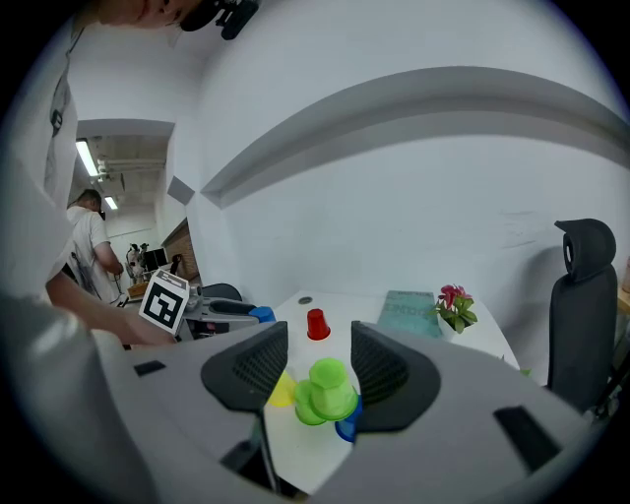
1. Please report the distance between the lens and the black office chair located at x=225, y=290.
95.9 cm.
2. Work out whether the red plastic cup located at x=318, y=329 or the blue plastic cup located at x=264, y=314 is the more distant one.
The red plastic cup.
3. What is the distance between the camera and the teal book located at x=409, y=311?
40.0 cm.
